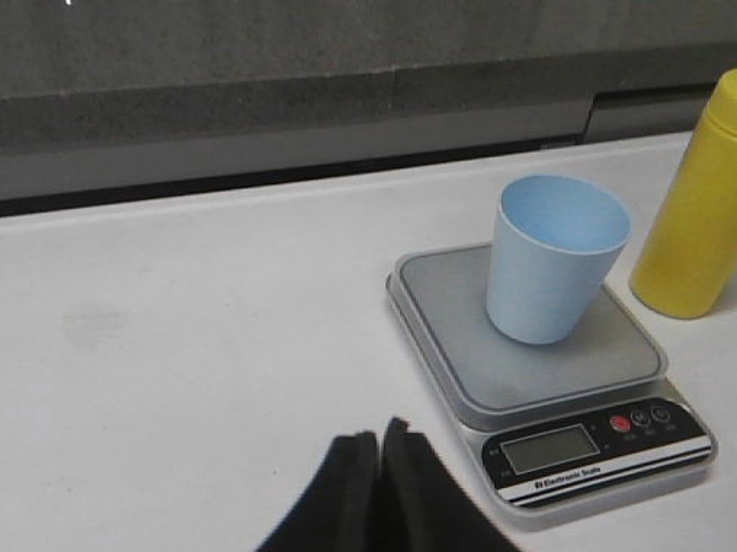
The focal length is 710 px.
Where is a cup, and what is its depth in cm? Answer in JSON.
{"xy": [561, 231], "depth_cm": 44.0}
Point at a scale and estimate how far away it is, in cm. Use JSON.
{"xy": [574, 427], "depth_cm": 41.9}
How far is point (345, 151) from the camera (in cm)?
62.0
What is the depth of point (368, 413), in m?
0.439
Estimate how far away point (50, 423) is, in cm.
41.1
